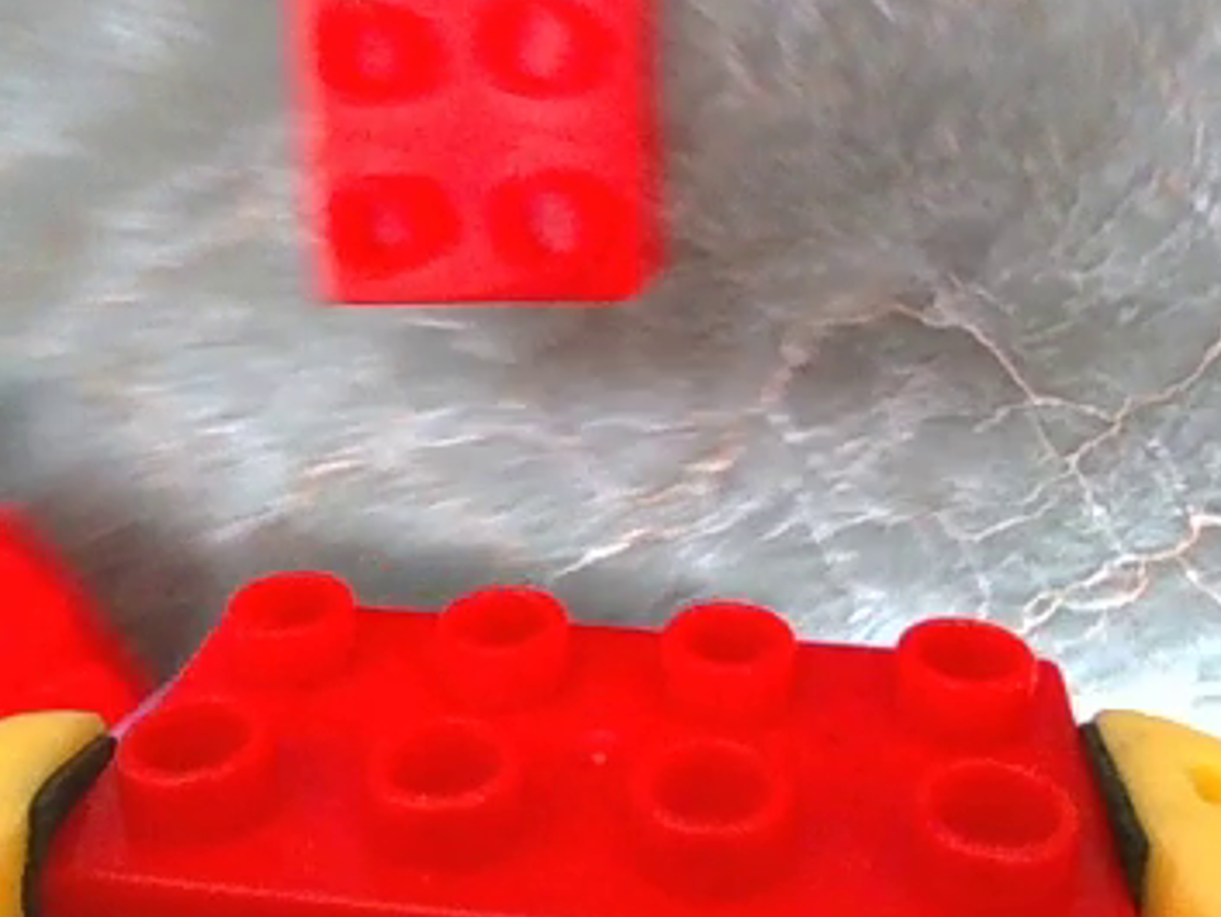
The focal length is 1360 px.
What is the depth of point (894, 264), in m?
0.138
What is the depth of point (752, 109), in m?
0.138
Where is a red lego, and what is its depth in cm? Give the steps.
Pixel: (492, 863)
Edges: (53, 847), (1108, 847)
Apparent span = 1108 − 53 = 1055 px
Actual span ≈ 5.8 cm
Depth = focal length × actual span ÷ apparent span = 1360 × 5.8 ÷ 1055 = 7.5 cm
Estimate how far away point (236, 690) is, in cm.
8.7
